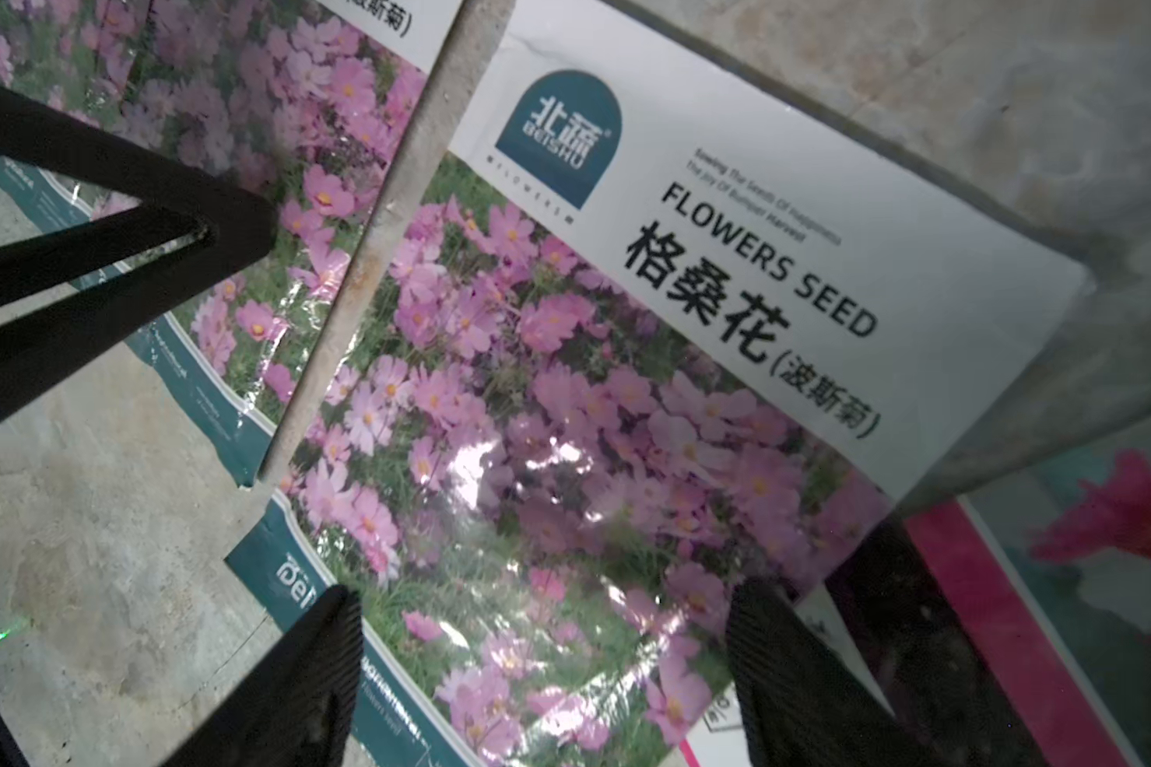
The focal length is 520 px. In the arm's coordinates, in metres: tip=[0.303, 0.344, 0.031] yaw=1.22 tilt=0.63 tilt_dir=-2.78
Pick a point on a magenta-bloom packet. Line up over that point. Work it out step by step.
Magenta-bloom packet: pixel (1146, 537)
Spot straight below the gripper: (575, 558)
Error right in the picture ≈ 0.090 m
Error up in the picture ≈ 0.020 m
Picture right, in the arm's axes = (cos(yaw), sin(yaw)) = (cos(1.22), sin(1.22)) = (0.344, 0.939)
Picture up, in the arm's axes = (-sin(yaw), cos(yaw)) = (-0.939, 0.344)
Move = error right × picture right + error up × picture up = 0.090 × (0.344, 0.939) + 0.020 × (-0.939, 0.344) = (0.012, 0.091) m
Target = tip + move = (0.303, 0.344) + (0.012, 0.091) = (0.315, 0.435) m
Length of the move = √(0.012² + 0.091²) = 0.092 m
Lined up before moving (within 0.02 m)? 0.092 ≥ 0.02, so no
